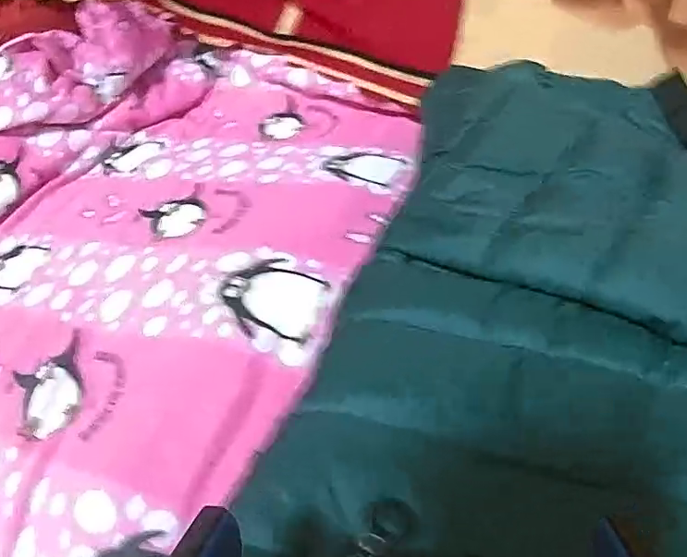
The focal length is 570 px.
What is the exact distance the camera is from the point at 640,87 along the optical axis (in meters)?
0.35

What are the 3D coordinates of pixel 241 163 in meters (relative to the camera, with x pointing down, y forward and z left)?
(-0.082, 0.394, 0.072)

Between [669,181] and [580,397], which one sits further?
[669,181]

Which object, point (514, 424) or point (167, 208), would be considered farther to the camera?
point (167, 208)

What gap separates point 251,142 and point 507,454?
32.9 centimetres

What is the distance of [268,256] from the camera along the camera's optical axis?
289 millimetres

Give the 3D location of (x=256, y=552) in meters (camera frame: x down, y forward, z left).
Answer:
(0.078, 0.151, 0.027)

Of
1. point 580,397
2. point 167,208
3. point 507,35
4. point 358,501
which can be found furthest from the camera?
point 507,35

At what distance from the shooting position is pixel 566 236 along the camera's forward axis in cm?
23.4

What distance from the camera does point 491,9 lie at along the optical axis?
1.297 ft

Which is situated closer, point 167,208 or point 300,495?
point 300,495

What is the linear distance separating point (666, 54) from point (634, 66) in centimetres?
2.6

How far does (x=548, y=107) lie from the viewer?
0.31 meters

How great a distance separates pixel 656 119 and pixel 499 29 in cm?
13.6

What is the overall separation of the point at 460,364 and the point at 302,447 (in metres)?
0.06

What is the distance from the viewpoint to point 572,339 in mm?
205

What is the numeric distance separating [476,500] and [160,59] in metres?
0.44

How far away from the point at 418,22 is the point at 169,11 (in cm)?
20.4

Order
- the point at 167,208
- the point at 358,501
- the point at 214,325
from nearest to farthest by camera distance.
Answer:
the point at 358,501, the point at 214,325, the point at 167,208

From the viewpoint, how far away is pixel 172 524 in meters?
0.18

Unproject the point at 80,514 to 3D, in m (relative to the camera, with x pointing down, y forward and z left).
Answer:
(0.083, 0.183, 0.101)

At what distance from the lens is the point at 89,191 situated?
0.39m

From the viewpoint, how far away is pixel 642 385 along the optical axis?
0.610ft
